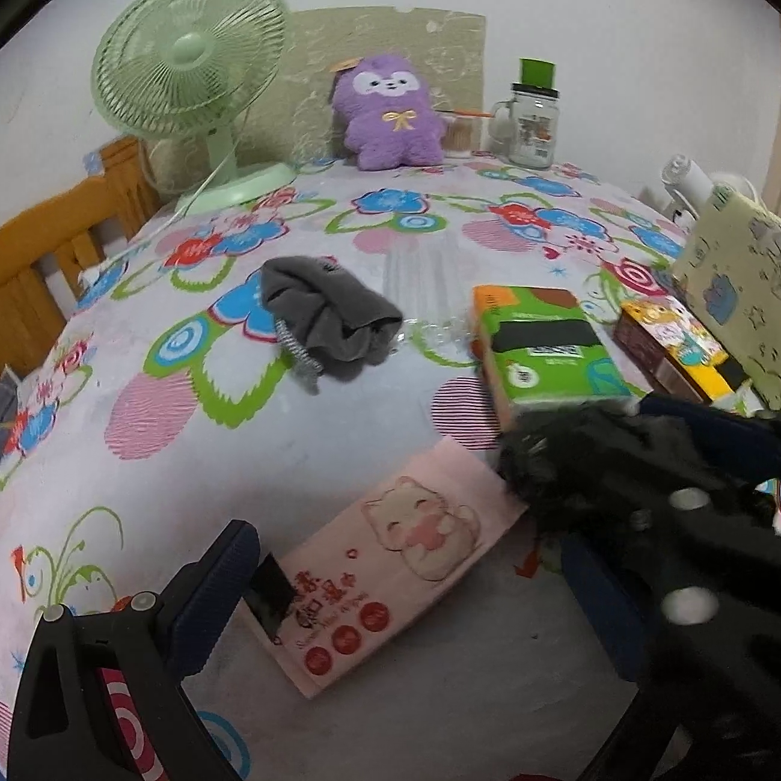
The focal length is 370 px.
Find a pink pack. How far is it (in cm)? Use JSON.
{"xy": [389, 557], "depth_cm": 10.2}
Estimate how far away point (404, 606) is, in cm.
9.4
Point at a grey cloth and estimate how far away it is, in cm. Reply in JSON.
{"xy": [342, 320], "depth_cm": 13.9}
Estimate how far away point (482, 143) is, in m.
0.508
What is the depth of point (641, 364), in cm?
16.4
